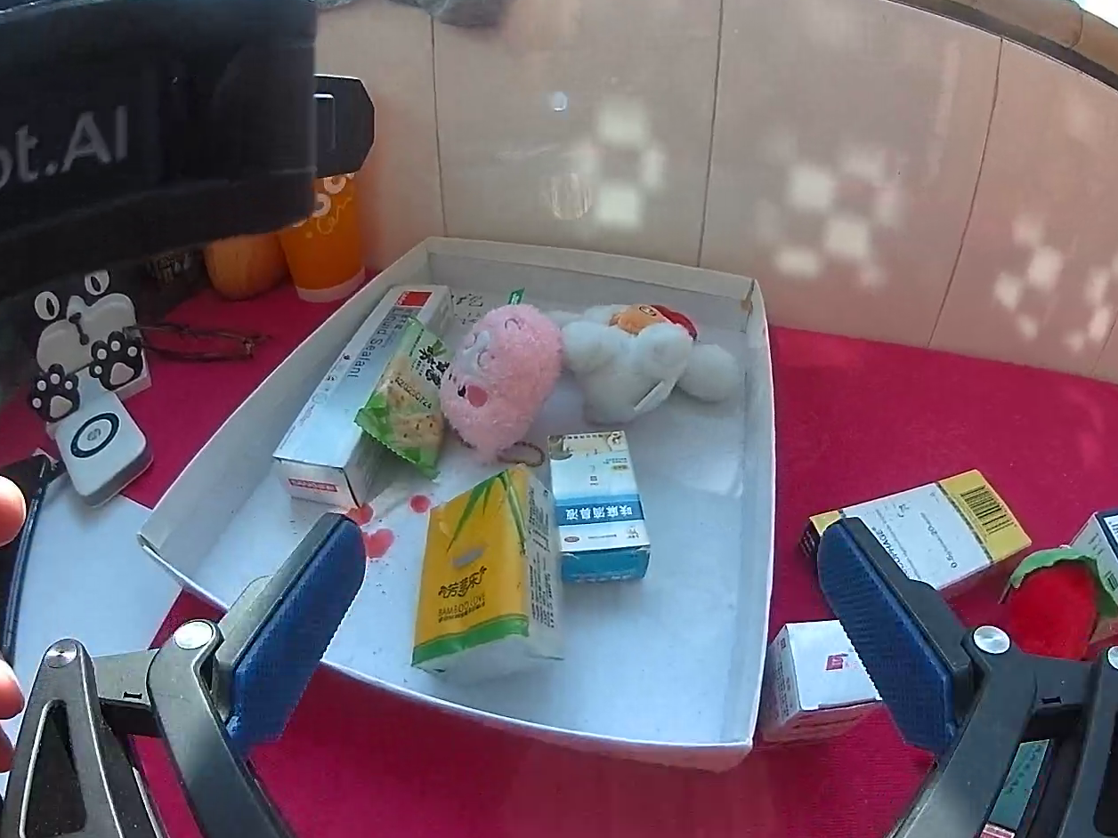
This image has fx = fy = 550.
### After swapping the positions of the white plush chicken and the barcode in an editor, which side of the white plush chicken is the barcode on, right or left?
Left

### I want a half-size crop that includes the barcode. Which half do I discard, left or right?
Left

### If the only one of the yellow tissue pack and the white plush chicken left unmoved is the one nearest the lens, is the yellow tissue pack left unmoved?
Yes

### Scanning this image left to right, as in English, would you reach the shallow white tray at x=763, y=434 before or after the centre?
After

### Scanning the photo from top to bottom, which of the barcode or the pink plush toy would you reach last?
The barcode

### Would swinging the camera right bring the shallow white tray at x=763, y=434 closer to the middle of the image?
Yes

